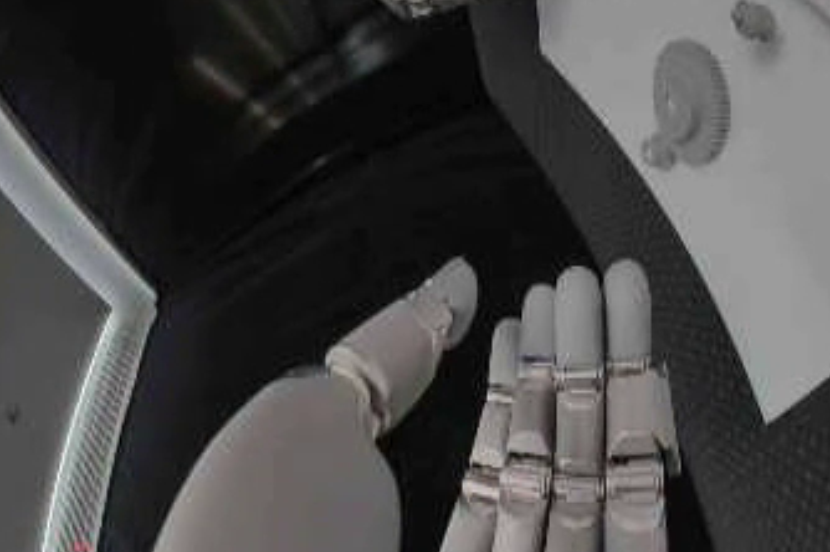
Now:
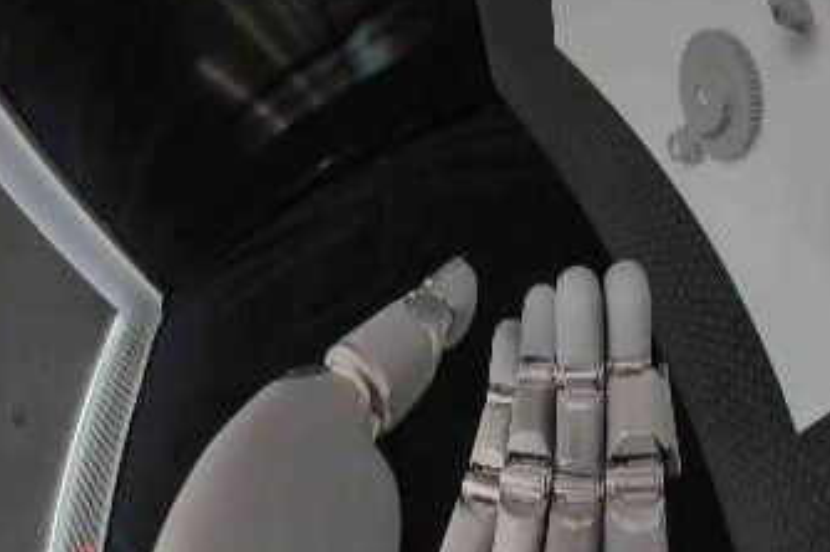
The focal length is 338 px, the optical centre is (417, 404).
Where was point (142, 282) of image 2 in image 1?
[137, 280]
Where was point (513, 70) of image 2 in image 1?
[502, 74]
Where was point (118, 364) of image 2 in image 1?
[111, 361]
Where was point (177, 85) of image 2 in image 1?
[173, 85]
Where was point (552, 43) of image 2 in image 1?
[538, 48]
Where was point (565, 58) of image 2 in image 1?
[549, 63]
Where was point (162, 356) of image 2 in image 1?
[157, 354]
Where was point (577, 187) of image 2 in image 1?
[563, 189]
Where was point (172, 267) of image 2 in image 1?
[166, 265]
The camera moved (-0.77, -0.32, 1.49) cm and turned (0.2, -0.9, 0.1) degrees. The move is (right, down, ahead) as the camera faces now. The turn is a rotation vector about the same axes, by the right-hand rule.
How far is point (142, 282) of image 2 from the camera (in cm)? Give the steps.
Same point in image 1: (137, 280)
Lens distortion: too large to triangulate
Depth ≈ 136.0 cm
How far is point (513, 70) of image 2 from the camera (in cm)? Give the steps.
Same point in image 1: (502, 74)
Lens distortion: too large to triangulate
Depth ≈ 44.4 cm
